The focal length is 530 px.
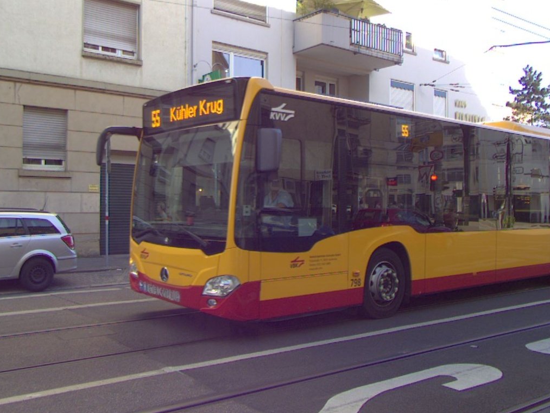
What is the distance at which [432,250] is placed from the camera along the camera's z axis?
825 cm

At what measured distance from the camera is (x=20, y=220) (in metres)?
9.62

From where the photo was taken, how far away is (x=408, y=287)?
7.86m

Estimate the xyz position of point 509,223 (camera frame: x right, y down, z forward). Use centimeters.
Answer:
(396, 27, 975)

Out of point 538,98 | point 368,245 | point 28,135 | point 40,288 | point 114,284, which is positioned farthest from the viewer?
point 538,98

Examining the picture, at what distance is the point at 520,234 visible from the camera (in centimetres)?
1027

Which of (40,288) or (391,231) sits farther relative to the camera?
(40,288)

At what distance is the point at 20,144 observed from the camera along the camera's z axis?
1334cm

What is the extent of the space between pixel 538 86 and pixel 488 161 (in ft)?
179

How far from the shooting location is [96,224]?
1453 centimetres

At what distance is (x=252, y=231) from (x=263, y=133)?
1187 millimetres

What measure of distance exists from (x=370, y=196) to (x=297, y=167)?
1397mm

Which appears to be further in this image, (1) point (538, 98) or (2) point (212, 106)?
(1) point (538, 98)

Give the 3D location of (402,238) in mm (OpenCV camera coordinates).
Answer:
(1745, 424, 7750)

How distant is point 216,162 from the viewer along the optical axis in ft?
23.7

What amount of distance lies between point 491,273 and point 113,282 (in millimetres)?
6959

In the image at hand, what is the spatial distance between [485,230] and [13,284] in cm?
856

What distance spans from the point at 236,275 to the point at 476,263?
4.62 metres

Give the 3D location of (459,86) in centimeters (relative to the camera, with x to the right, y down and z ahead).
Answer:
(853, -543, 2628)

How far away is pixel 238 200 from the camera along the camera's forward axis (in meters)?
7.19

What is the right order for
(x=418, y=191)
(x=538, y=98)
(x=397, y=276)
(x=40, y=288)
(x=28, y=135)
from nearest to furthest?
1. (x=397, y=276)
2. (x=40, y=288)
3. (x=418, y=191)
4. (x=28, y=135)
5. (x=538, y=98)

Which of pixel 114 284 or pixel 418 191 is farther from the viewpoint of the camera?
pixel 418 191

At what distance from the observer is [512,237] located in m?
10.0
